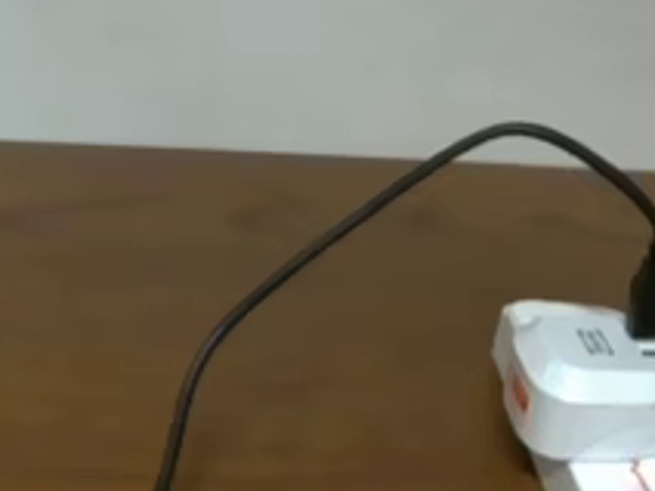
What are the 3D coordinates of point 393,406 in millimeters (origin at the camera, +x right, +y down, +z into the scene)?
(26, 65, 406)

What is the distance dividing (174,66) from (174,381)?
0.250 m

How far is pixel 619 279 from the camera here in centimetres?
51.7

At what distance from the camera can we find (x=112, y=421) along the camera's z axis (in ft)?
1.243

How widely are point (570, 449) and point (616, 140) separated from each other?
0.339 m

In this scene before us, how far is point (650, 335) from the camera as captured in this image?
0.355 meters

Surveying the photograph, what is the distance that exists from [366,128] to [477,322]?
195mm

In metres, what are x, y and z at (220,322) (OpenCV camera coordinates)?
(-0.046, 0.033, 0.424)

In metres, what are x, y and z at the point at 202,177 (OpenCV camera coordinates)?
(-0.074, -0.039, 0.585)

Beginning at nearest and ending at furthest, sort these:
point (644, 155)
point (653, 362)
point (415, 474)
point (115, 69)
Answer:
1. point (653, 362)
2. point (415, 474)
3. point (115, 69)
4. point (644, 155)

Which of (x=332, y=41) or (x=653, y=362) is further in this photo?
(x=332, y=41)

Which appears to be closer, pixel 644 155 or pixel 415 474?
pixel 415 474

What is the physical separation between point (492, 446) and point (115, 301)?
0.181 m

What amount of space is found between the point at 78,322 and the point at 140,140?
204mm

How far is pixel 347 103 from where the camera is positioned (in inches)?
24.24

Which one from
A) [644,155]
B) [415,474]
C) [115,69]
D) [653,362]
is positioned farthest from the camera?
[644,155]

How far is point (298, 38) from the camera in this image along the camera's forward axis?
0.595m

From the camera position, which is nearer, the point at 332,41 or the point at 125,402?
the point at 125,402

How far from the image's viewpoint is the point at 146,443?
370mm

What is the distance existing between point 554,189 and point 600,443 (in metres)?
0.286

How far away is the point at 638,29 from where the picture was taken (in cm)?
60.9

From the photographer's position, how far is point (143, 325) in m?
0.439

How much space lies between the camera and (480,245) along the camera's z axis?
538mm
